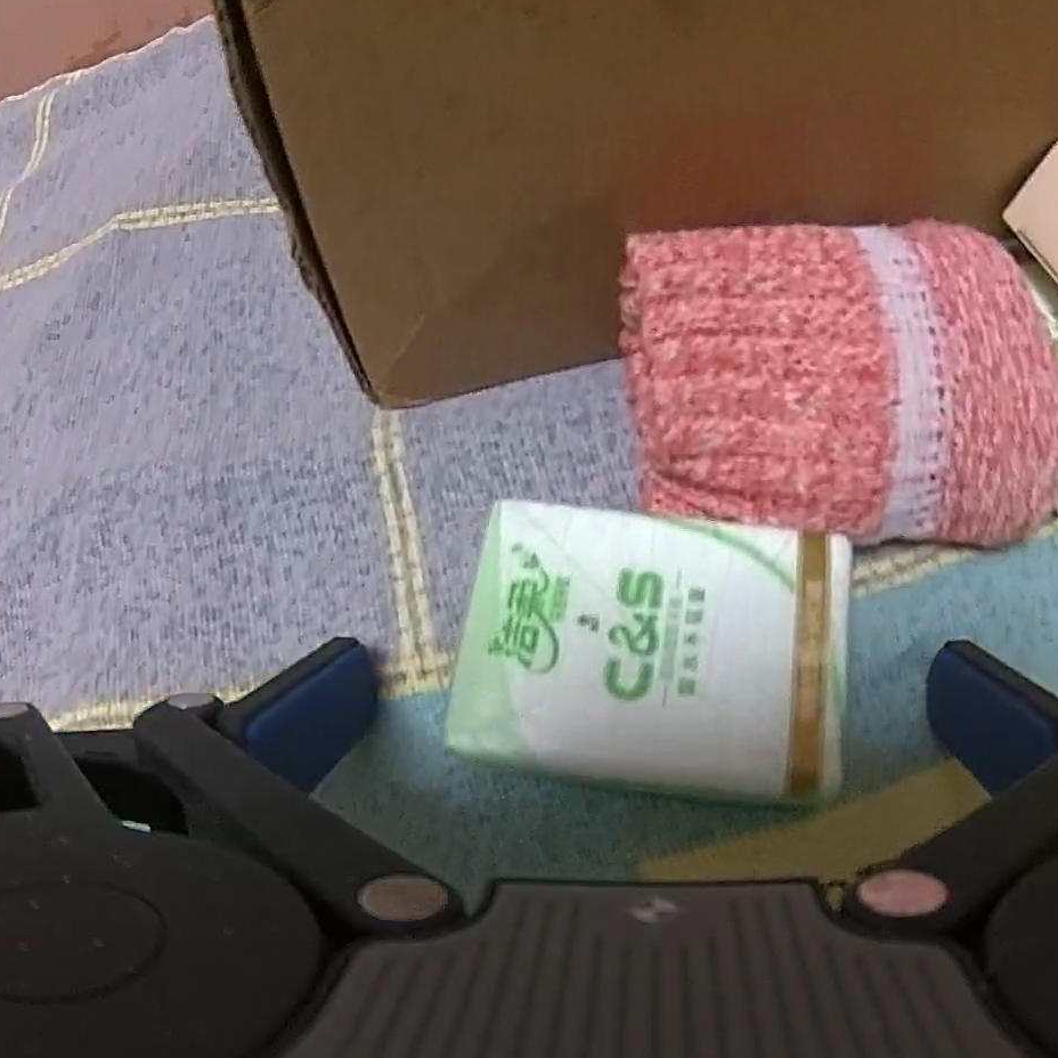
Prompt: I'd like to know the width of the green-printed tissue pack at column 634, row 649. [millimeters] Return JSON.
Response: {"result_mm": 62}

Prompt: Measure the straight-line distance from the cardboard box at column 481, row 83 to the green-printed tissue pack at column 634, row 649. [millimeters] Return JSON.
Response: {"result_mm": 92}

